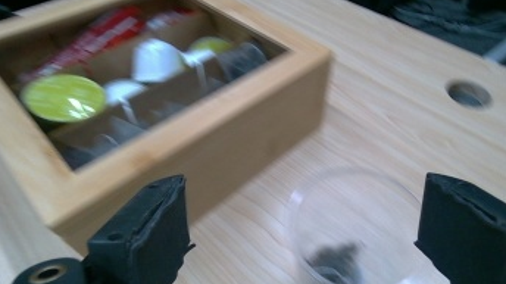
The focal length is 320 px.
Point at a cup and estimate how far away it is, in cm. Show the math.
Pixel: (158, 59)
Edges: (133, 60), (183, 60)
Size in pixels = 183 - 133 = 50 px
Actual size ≈ 4.3 cm
Depth = focal length · actual size / size in pixels = 320 · 4.3 / 50 = 27.5 cm
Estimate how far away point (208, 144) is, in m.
0.213
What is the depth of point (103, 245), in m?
0.061
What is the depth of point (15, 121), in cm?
20.3
